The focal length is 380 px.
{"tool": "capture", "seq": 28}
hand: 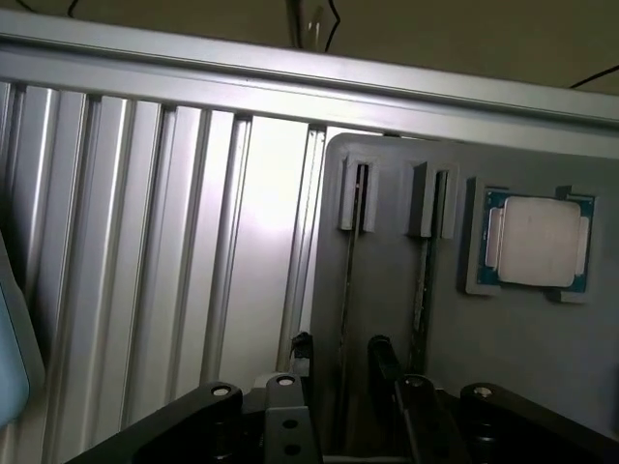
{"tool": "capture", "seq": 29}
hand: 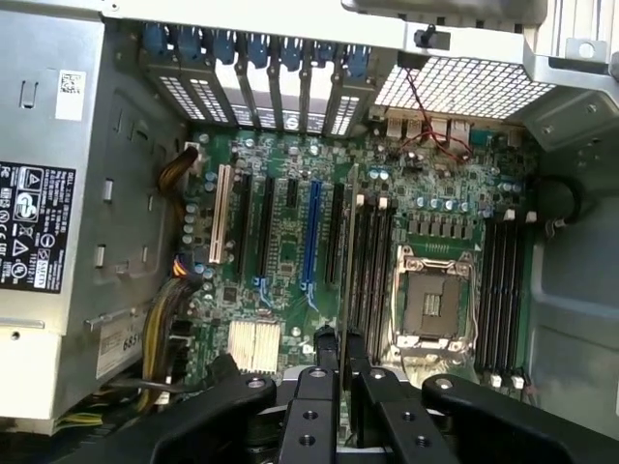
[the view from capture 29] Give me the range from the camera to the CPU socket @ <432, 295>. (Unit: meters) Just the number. 0.346
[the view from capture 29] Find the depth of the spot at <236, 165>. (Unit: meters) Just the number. 0.343
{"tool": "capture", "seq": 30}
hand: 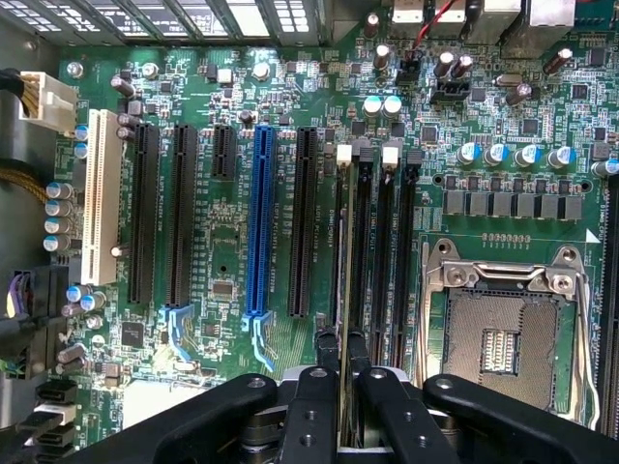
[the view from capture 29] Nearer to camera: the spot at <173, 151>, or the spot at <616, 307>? spot at <616, 307>
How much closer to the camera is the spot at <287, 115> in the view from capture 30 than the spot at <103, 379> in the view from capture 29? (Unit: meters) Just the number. 0.052
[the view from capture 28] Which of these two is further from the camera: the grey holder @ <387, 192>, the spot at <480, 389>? grey holder @ <387, 192>
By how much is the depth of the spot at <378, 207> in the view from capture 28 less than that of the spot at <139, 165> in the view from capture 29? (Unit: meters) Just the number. 0.067
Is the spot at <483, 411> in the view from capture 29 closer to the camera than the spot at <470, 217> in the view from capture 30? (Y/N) Y.
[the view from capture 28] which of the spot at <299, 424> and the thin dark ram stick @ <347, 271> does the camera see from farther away thin dark ram stick @ <347, 271>
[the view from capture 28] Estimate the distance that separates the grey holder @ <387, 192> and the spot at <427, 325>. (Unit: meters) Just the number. 0.069
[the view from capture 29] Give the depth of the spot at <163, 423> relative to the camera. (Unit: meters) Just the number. 0.082
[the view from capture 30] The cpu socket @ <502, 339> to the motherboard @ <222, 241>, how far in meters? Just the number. 0.142
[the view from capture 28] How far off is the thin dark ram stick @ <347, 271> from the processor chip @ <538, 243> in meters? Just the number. 0.091
